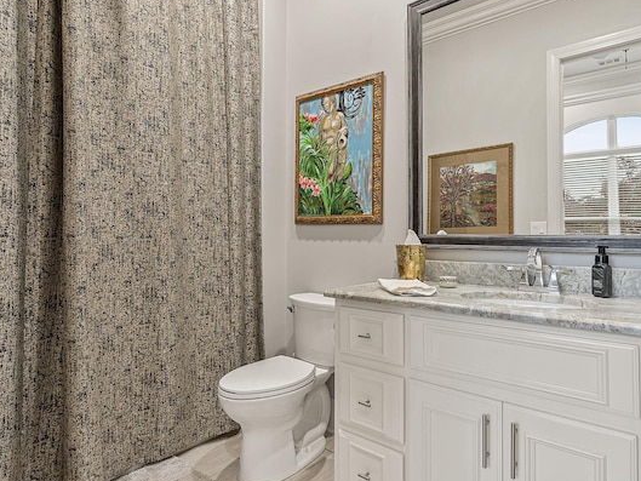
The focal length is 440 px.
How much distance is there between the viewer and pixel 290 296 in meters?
2.52

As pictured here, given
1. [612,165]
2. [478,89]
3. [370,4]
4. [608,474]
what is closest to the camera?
[608,474]

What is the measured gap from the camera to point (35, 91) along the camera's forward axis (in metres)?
1.75

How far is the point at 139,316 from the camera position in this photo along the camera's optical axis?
200cm

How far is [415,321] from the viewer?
1.47 meters

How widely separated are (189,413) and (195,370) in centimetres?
21

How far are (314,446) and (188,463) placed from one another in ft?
1.94

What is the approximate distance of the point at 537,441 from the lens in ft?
3.97

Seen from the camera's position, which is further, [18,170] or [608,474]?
[18,170]

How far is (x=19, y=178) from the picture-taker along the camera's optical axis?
1.69m

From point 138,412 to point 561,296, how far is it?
1834 millimetres

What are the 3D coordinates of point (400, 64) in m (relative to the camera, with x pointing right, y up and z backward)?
(0.39, 0.85, -2.10)

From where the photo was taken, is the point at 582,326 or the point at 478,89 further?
the point at 478,89

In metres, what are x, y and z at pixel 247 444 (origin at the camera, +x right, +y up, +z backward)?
(-0.31, -0.88, -1.90)

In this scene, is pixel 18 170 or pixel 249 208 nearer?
pixel 18 170

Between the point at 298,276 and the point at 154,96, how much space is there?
1.20m

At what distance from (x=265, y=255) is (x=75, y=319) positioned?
1056mm

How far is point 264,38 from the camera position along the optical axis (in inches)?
100

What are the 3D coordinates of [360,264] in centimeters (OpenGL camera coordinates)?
(21, -13, -228)

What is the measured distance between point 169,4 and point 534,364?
85.0 inches

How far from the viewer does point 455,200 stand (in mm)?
1909

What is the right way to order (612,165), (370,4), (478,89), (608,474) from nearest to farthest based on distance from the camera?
(608,474) < (612,165) < (478,89) < (370,4)

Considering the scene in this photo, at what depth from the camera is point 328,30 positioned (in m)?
2.41
